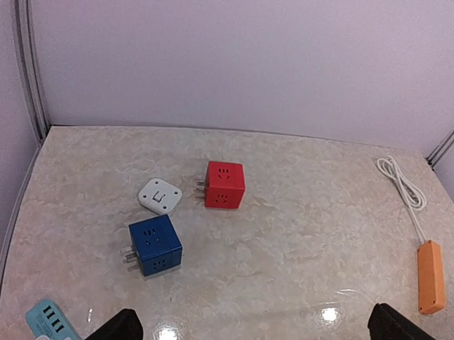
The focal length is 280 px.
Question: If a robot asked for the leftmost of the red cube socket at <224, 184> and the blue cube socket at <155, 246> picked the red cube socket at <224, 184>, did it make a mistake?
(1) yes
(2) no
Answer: 1

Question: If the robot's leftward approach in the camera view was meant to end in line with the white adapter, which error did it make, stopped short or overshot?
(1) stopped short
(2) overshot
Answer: 1

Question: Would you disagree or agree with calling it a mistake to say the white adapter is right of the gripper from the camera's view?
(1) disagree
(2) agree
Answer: 2

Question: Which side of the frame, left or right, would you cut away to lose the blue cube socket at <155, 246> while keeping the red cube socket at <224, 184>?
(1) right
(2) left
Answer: 2

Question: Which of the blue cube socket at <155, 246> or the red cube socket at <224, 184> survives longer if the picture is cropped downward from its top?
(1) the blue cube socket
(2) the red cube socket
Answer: 1

